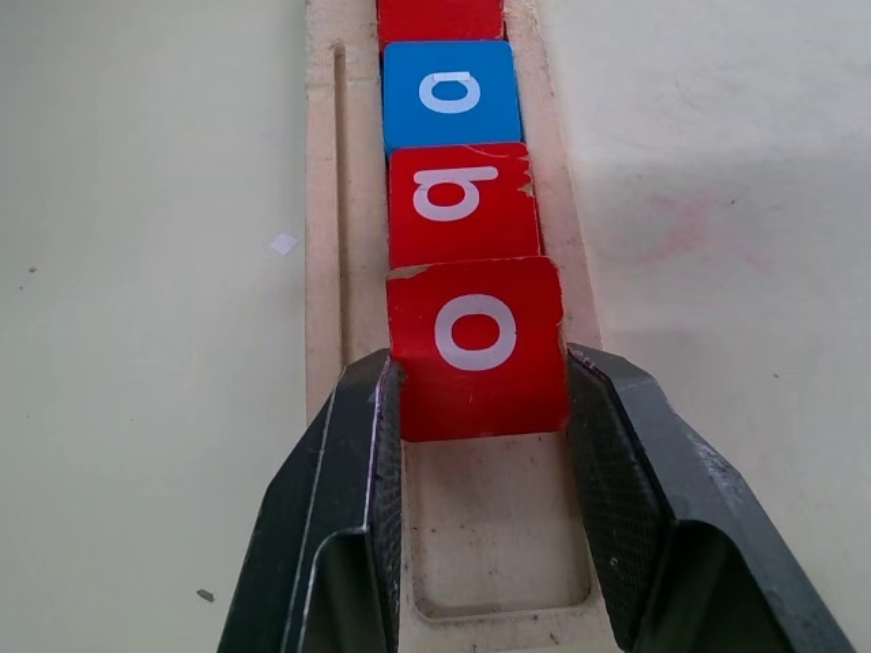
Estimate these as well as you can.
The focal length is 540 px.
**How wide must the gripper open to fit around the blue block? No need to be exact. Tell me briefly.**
The breadth of the blue block is about 0.03 metres.

